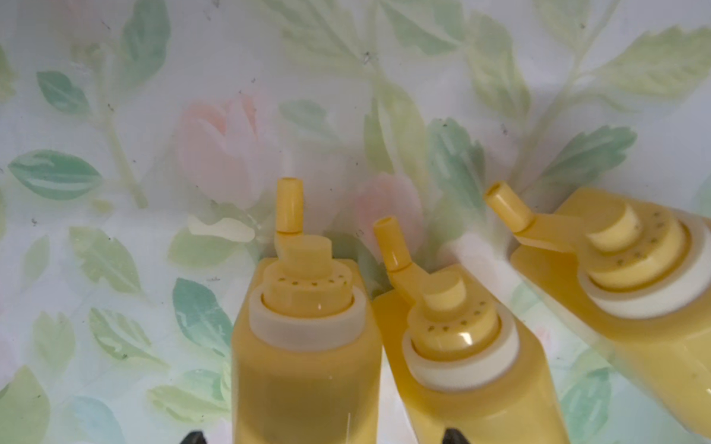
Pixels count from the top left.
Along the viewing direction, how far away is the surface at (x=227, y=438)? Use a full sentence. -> The surface at (x=227, y=438) appears at a camera distance of 202 millimetres.
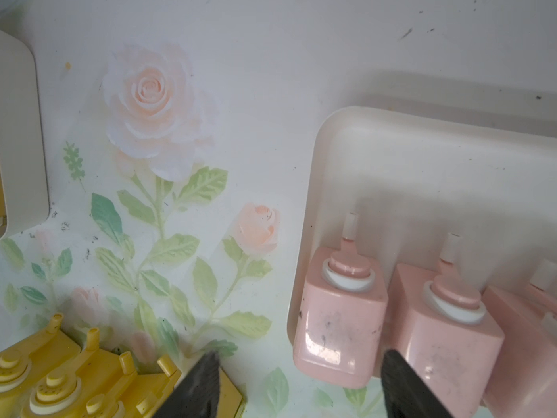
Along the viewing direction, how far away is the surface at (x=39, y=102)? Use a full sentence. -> The surface at (x=39, y=102) appears at a camera distance of 288 millimetres.
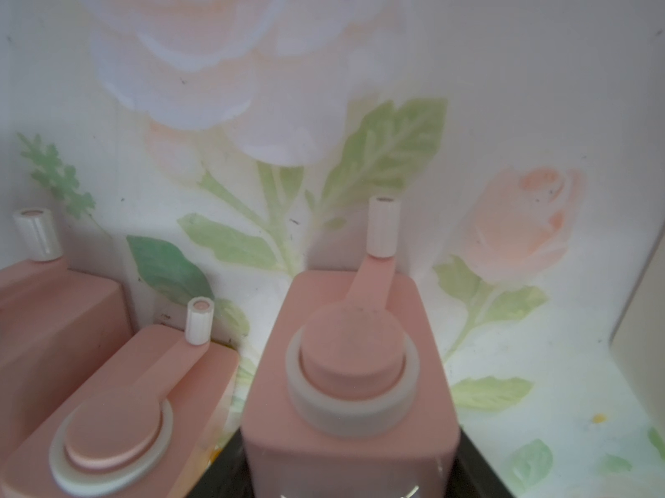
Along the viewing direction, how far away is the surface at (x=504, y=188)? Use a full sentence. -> The surface at (x=504, y=188) appears at a camera distance of 106 millimetres.
